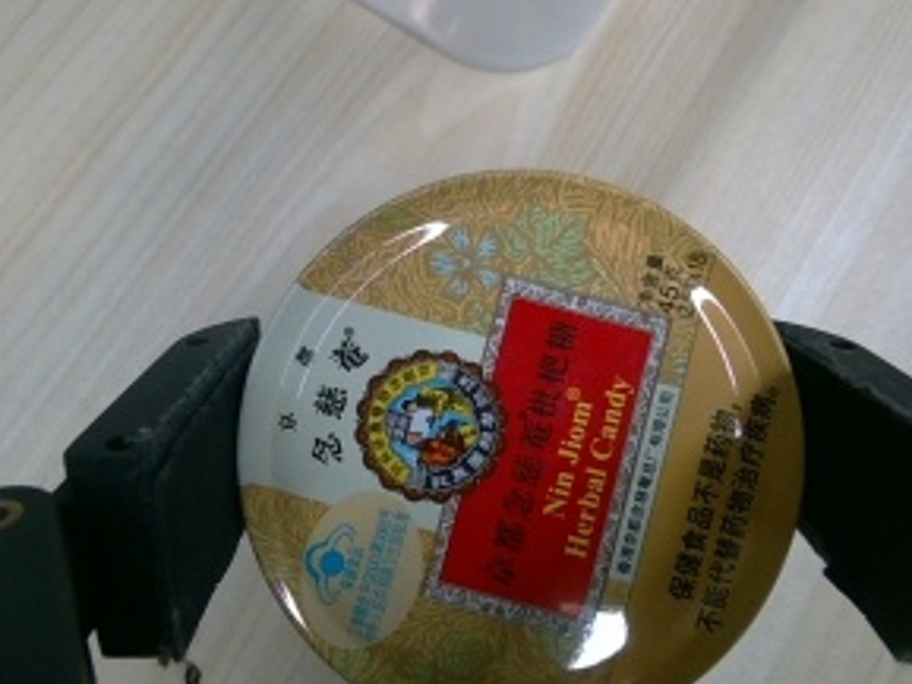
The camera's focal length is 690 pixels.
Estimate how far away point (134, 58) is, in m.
0.18
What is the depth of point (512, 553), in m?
0.08
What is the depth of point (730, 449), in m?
0.08
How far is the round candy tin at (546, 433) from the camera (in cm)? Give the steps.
Real size ~ 6.7 cm
Edges: (241, 433), (799, 433)
Size in the image = 799 - 241 = 558 px
Depth = focal length * real size / size in the image = 690 * 6.7 / 558 = 8.3 cm
